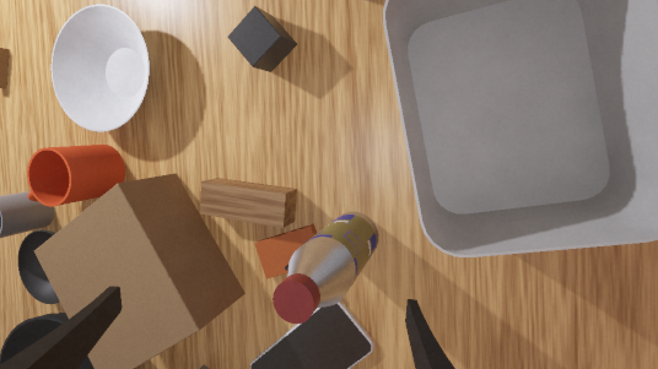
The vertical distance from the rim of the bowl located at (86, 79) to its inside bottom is 4.0 cm.
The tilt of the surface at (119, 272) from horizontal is 0°.
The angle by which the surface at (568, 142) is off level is 0°.
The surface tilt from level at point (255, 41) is 0°.
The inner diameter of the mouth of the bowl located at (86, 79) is 14.3 cm.
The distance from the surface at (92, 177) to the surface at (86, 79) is 12.9 cm.
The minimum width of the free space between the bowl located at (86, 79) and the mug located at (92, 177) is 2.4 cm.
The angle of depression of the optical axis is 70°.
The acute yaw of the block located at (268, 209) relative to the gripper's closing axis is 2°.
